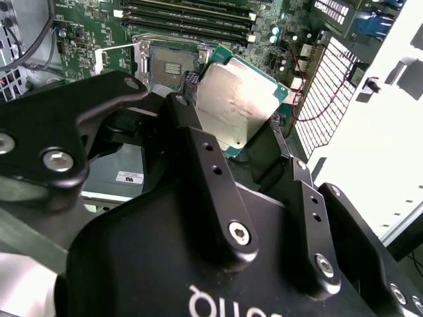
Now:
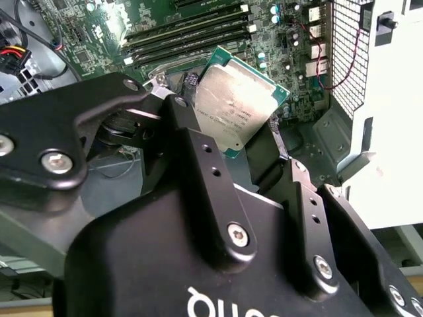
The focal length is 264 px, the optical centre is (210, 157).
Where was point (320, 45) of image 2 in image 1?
[303, 79]
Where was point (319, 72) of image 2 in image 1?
[294, 102]
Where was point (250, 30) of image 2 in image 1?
[249, 39]
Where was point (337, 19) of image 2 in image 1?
[324, 63]
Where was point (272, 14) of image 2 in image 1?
[272, 34]
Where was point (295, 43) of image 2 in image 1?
[281, 68]
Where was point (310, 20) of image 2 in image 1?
[301, 54]
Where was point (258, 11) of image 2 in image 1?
[261, 25]
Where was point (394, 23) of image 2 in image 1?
[378, 88]
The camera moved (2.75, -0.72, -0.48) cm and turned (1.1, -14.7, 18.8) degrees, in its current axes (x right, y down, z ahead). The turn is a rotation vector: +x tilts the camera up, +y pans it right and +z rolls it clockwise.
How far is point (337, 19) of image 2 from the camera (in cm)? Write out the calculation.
Match in image 1: (324, 63)
Lens distortion: small
Corrected for the turn = (324, 63) rotated by (-1.1, 14.7, -18.8) degrees = (370, 8)
Disparity in x = 370 - 337 = 33 px
Pixels from centre = 370 - 210 = 160 px
Depth = (focal length × move right - pixels from centre × move ahead) / disparity = (264 × 2.75 - 160 × (-0.48)) / 33 = (726 - (-76.8)) / 33 = 802.8 / 33 = 24.3 cm
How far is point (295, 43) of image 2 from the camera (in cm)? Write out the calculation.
Match in image 1: (281, 68)
Lens distortion: small
Corrected for the turn = (281, 68) rotated by (-1.1, 14.7, -18.8) degrees = (322, 34)
Disparity in x = 322 - 295 = 27 px
Pixels from centre = 322 - 210 = 112 px
Depth = (focal length × move right - pixels from centre × move ahead) / disparity = (264 × 2.75 - 112 × (-0.48)) / 27 = (726 - (-53.76)) / 27 = 779.76 / 27 = 28.9 cm
